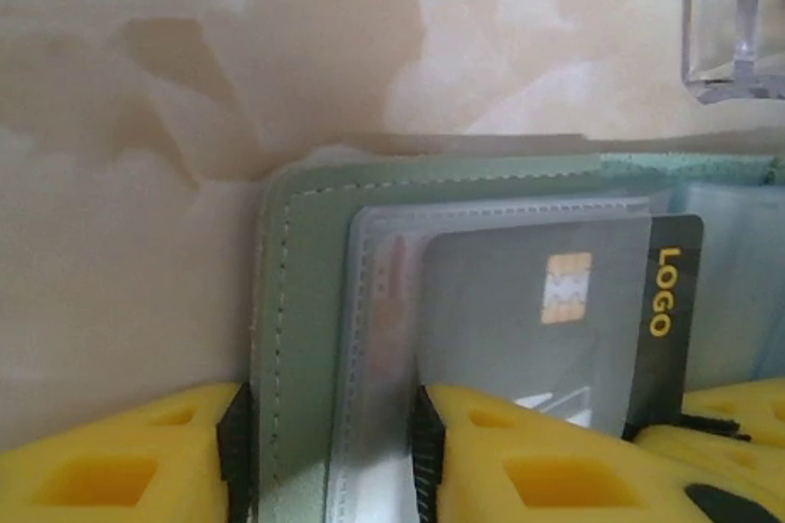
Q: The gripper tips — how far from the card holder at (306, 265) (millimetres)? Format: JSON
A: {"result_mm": 24}
